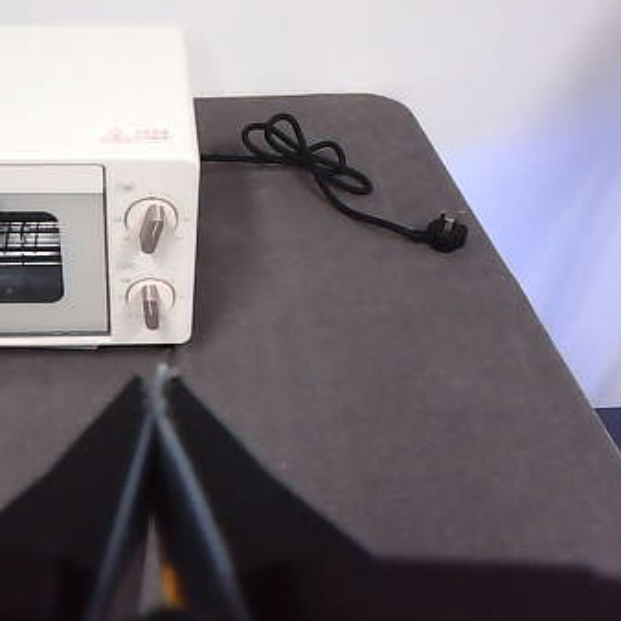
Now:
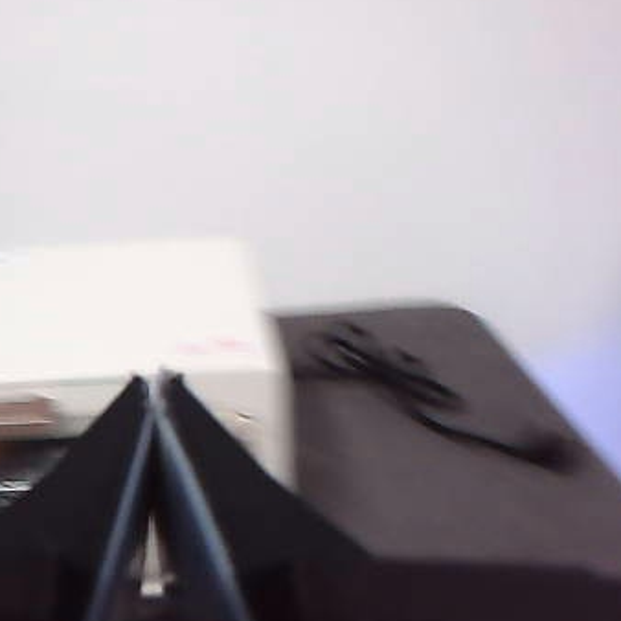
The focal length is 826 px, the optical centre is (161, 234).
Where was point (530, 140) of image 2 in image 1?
out of view
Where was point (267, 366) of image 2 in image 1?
[185, 155]
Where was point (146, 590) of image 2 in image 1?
[68, 344]
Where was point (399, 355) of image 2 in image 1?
[323, 143]
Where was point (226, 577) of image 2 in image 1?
on the gripper
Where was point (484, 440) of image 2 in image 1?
[387, 223]
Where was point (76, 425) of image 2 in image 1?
[4, 201]
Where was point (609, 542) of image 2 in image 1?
[478, 316]
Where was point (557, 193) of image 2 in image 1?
out of view
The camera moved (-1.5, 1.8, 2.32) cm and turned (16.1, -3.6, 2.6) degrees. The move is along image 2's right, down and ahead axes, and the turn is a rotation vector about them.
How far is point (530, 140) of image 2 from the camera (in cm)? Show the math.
Same point in image 1: out of view, so can't triangulate
Depth ≈ 94.6 cm
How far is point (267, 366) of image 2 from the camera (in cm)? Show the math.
Same point in image 1: (185, 155)
Lens distortion: small
Corrected for the turn = (185, 155) rotated by (-16.1, 3.6, -2.6) degrees = (240, 387)
Disparity in x = 240 − 267 = -27 px
Pixels from centre = 240 − 161 = 79 px
Depth = (focal length × move right − pixels from centre × move ahead) / disparity = (826 × (-1.5) − 79 × 2.32) / (-27) = (-1239 − 183.28) / (-27) = -1422.28 / (-27) = 52.7 cm
